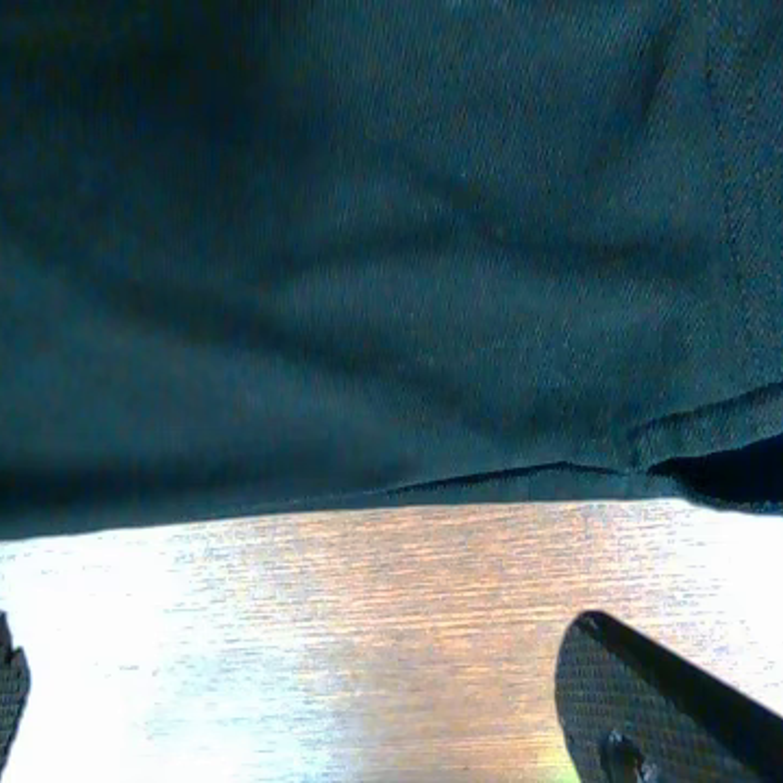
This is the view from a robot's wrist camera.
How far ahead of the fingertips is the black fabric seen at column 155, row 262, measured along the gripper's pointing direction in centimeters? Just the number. 9.3
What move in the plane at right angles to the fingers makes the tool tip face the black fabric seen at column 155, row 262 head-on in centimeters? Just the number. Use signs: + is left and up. (3.2, 2.9)
